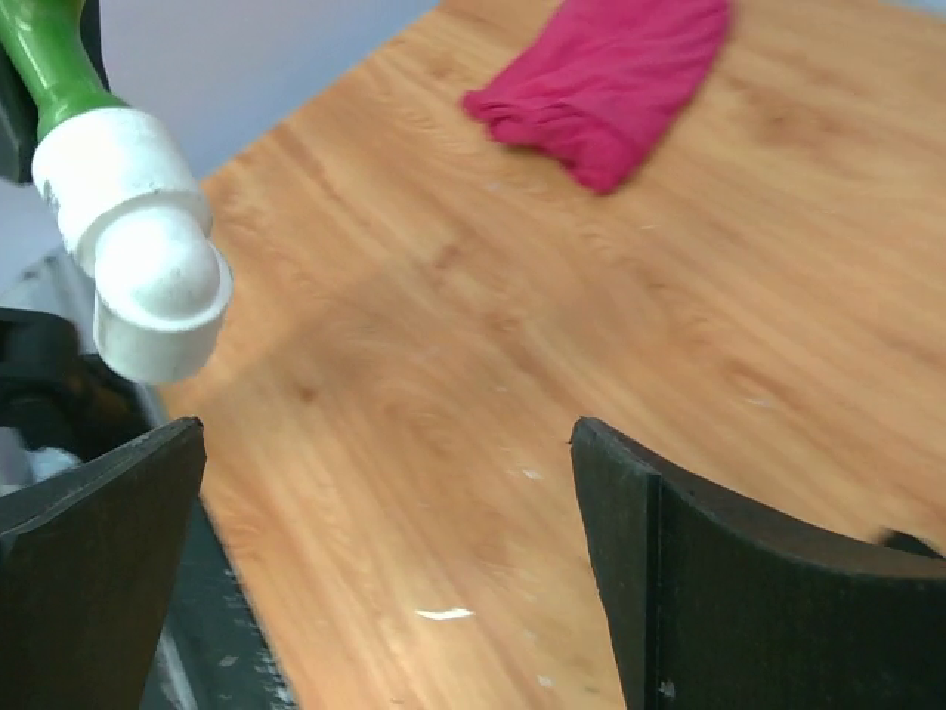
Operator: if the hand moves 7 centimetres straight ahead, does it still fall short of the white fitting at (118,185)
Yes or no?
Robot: no
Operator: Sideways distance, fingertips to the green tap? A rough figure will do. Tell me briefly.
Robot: 9 centimetres left or so.
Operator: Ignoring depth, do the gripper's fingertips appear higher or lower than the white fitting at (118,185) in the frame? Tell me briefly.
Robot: The gripper's fingertips are lower in the frame.
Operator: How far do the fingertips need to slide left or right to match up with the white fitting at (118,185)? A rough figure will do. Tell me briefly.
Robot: Roughly 6 centimetres left for the white fitting at (118,185).
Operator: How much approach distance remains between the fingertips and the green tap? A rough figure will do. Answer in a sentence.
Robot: That'd be 8 centimetres.
